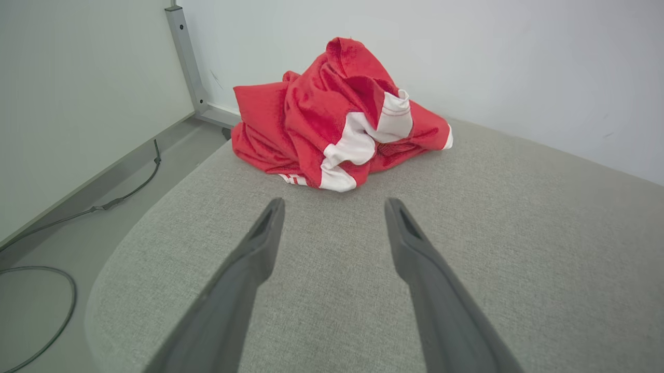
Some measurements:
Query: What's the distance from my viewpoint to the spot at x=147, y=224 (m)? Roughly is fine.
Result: The camera is 0.25 m from the spot at x=147, y=224.
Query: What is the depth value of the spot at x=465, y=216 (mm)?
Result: That's 265 mm.
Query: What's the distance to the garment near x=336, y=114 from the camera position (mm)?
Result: 233 mm or so.
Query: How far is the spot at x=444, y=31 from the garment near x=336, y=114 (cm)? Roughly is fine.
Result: I get 42 cm.
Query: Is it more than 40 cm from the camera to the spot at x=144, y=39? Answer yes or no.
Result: yes
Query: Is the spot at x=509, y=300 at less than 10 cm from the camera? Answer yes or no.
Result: no
